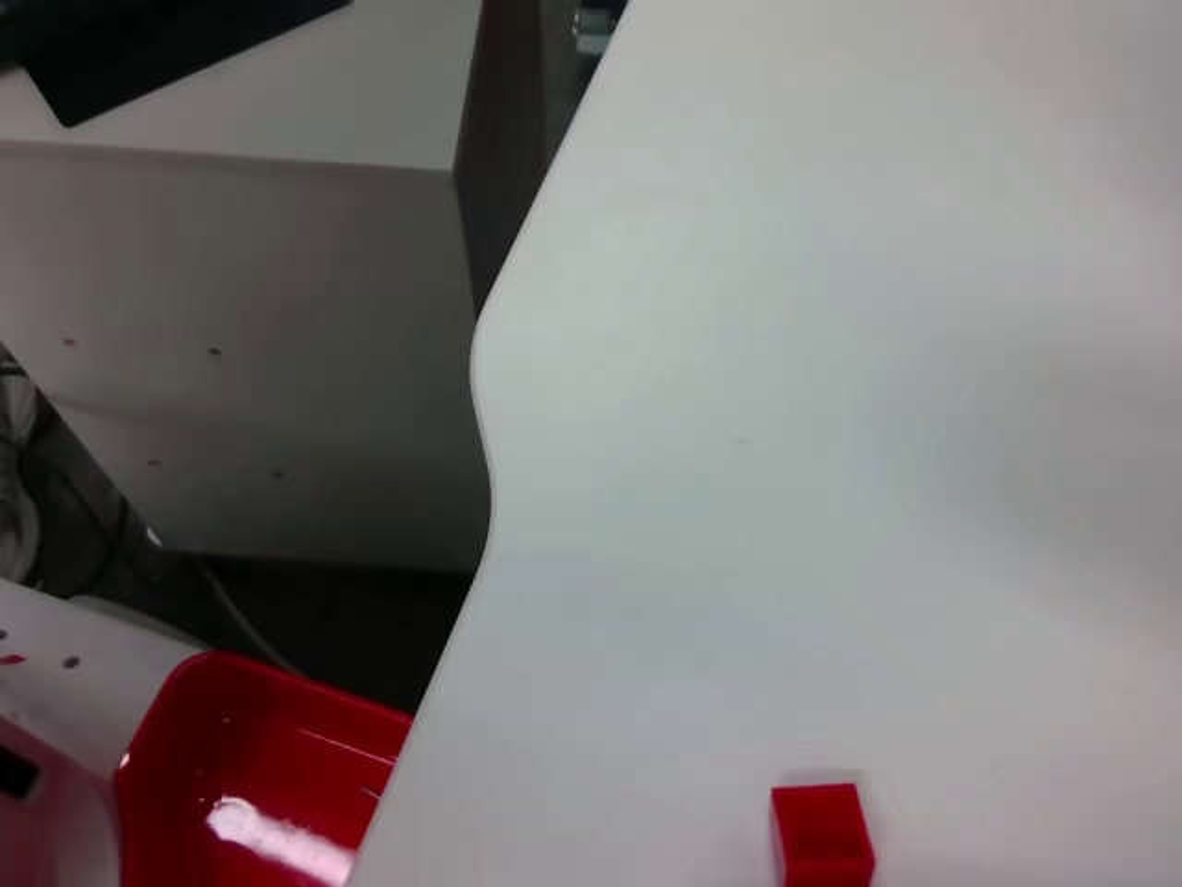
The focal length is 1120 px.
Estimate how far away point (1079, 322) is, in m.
0.264
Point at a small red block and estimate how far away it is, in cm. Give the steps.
Location: (826, 850)
Edge pixels: (780, 839), (867, 834)
Size in the image = √((867 - 780)² + (839 - 834)²) = 87 px
True size ≈ 1.5 cm
Depth = focal length · true size / size in the image = 1120 · 1.5 / 87 = 19.3 cm
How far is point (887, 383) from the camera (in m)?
0.257
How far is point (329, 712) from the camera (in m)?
0.660
